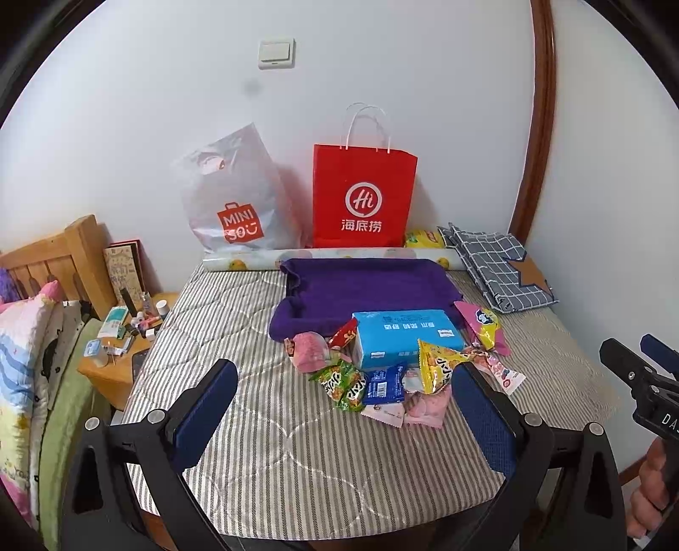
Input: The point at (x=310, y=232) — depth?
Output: Roughly 28.2 inches.
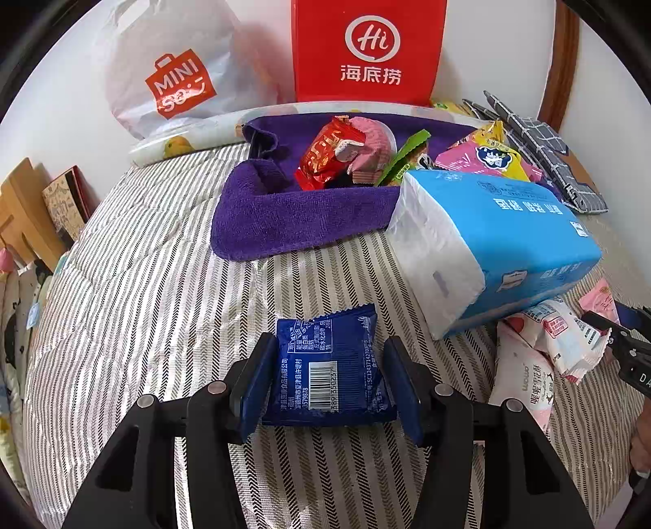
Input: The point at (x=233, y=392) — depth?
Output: Roughly 2.9 inches.
